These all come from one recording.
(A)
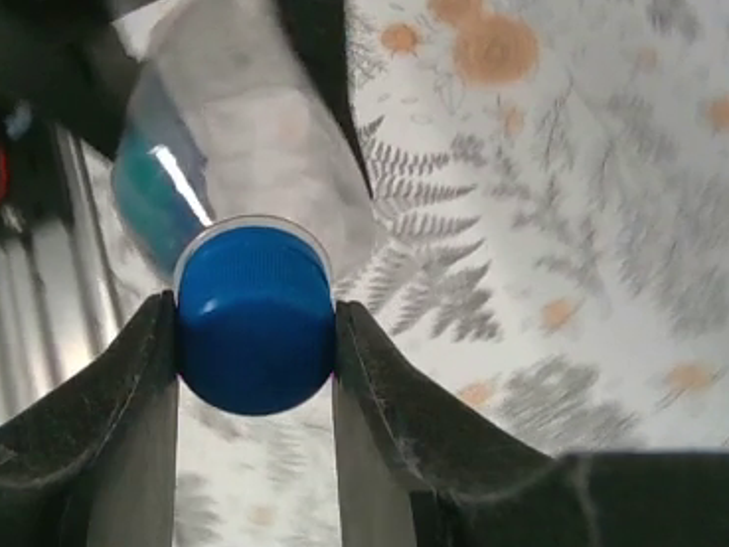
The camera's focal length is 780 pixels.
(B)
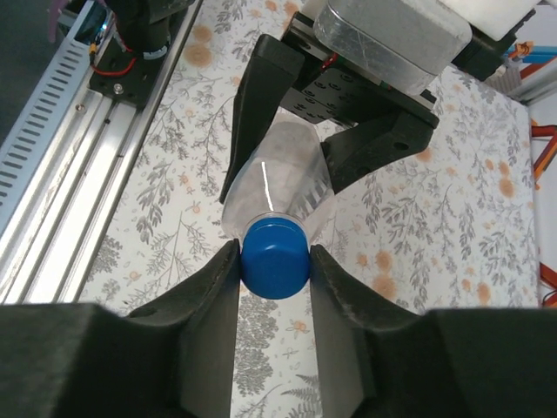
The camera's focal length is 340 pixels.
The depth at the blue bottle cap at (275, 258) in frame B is 13.7 cm.
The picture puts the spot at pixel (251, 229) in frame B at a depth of 15.1 cm.
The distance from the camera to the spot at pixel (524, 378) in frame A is 39.1 cm.
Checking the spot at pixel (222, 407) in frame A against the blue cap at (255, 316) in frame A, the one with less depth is the spot at pixel (222, 407) in frame A.
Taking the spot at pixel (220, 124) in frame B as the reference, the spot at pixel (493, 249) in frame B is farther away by 12.1 cm.
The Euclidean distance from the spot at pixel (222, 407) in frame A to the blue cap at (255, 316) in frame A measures 4.3 cm.
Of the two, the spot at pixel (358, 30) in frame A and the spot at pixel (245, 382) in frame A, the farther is the spot at pixel (358, 30) in frame A.
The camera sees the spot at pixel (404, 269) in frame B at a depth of 52.3 cm.
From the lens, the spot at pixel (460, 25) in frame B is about 9.5 cm away.
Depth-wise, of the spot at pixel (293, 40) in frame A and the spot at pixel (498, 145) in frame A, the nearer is the spot at pixel (293, 40) in frame A.
